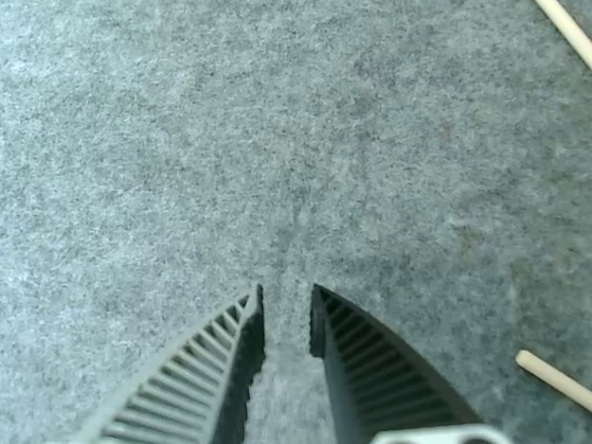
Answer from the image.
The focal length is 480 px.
Does the gap between the lens and the spot at pixel column 355, row 354 exceed 200 mm? Answer: No.
For the spot at pixel column 56, row 385 and the spot at pixel column 435, row 425, whose distance to the camera is larger? Answer: The spot at pixel column 56, row 385.
What is the depth value of the spot at pixel column 264, row 126? Roughly is fine. Answer: 199 mm.
Give me the range from the camera to the spot at pixel column 432, row 336. Roughly is fine. Answer: 171 mm.
What is the true 3D distance from the spot at pixel column 74, row 57 to the spot at pixel column 102, row 330? Roughly is fine. Answer: 125 mm.
The spot at pixel column 102, row 330 — depth? Roughly is fine. Answer: 189 mm.
Could you estimate how far the spot at pixel column 74, row 57 is from the camera? Roughly is fine. Answer: 222 mm.
